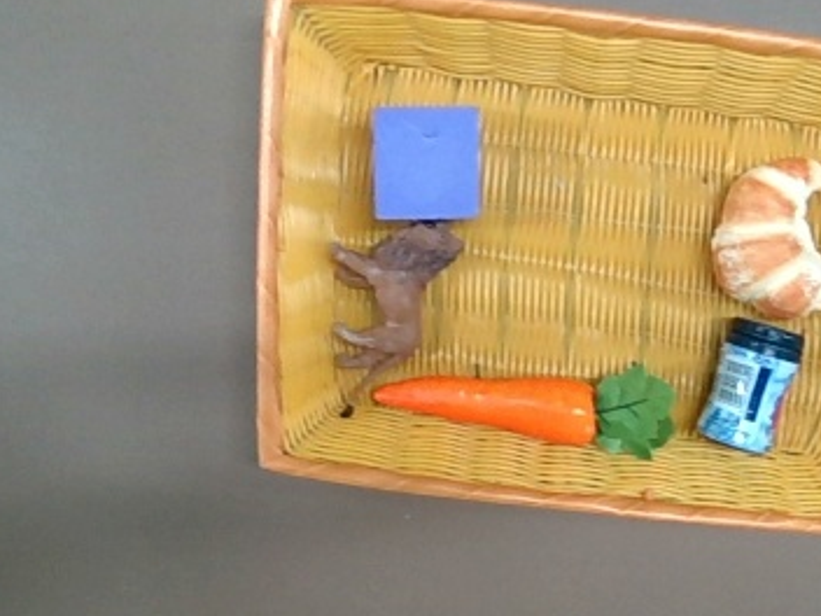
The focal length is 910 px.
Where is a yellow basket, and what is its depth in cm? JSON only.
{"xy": [623, 122], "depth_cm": 55.9}
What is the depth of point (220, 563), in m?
0.594
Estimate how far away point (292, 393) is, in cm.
53.5
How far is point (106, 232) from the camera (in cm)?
56.5
